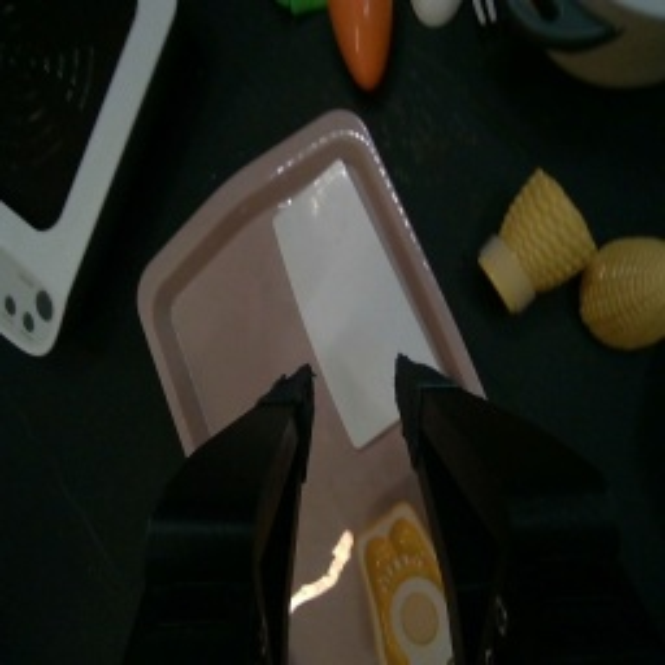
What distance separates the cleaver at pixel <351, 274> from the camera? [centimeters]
21.9
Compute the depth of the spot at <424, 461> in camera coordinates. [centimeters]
12.1
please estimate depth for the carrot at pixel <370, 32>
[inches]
8.0
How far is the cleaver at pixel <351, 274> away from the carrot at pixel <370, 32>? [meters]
0.091
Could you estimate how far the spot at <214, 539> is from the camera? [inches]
2.8
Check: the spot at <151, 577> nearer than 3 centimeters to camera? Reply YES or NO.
NO
